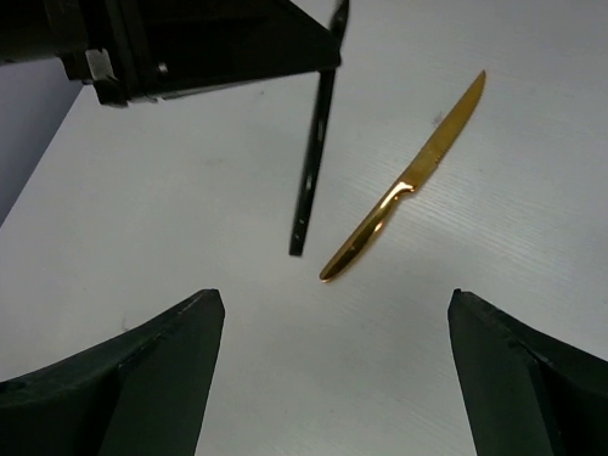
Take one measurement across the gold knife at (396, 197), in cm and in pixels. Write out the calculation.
Physical size ≈ 19.8 cm
Opposite edges: (330, 280), (482, 91)
Size in the image = √((482 − 330)² + (280 − 91)²) = 243 px
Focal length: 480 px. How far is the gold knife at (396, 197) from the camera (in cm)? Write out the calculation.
Distance from the camera = focal length × physical size ÷ size in the image = 480 × 19.8 ÷ 243 = 39.1 cm
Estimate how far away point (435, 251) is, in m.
0.367
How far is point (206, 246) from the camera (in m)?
0.461
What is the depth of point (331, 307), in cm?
38.9
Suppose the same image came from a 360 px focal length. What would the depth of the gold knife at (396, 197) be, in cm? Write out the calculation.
Distance from the camera = focal length × physical size ÷ size in the image = 360 × 19.8 ÷ 243 = 29.3 cm
